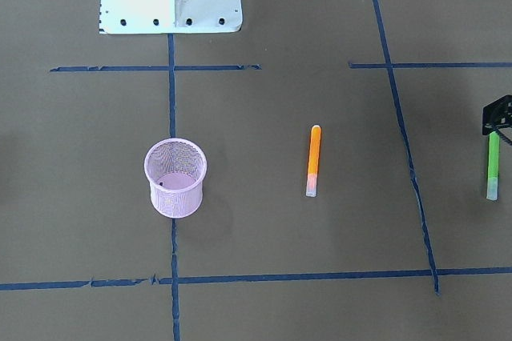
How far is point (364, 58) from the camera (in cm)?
102.4
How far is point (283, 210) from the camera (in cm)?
89.2
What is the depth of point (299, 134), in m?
0.955
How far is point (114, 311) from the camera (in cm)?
81.2
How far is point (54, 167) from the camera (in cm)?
90.3
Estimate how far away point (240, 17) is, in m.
1.044
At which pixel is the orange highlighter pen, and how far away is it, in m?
(314, 161), 0.921 m
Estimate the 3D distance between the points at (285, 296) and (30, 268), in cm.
38.8
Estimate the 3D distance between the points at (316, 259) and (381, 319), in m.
0.130
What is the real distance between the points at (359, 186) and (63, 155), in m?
0.493
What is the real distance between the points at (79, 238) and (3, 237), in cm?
11.7
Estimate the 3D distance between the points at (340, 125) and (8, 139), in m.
0.566
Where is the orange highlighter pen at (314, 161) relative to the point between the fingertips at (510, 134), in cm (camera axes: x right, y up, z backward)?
-31.4, -4.1, -2.3
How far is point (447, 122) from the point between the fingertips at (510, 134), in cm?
10.9
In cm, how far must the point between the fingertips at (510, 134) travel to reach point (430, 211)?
17.9
